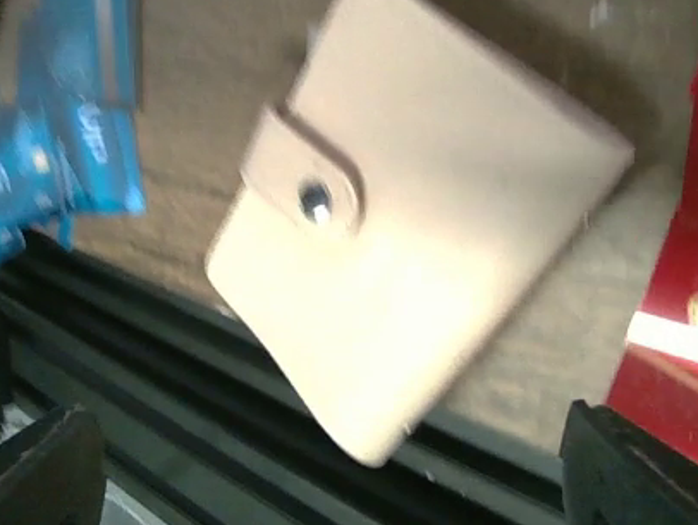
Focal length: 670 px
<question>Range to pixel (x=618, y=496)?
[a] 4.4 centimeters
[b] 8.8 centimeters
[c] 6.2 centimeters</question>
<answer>[b]</answer>
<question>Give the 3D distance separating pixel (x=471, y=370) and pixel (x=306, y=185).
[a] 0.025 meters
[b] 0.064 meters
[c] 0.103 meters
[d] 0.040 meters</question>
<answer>[b]</answer>
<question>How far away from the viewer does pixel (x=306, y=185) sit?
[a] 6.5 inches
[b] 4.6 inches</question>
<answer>[a]</answer>
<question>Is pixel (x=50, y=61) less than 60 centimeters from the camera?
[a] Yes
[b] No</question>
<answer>[a]</answer>
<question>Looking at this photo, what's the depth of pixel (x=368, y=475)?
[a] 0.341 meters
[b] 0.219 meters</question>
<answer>[b]</answer>
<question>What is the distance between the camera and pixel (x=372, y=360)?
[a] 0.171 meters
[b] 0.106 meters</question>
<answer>[a]</answer>
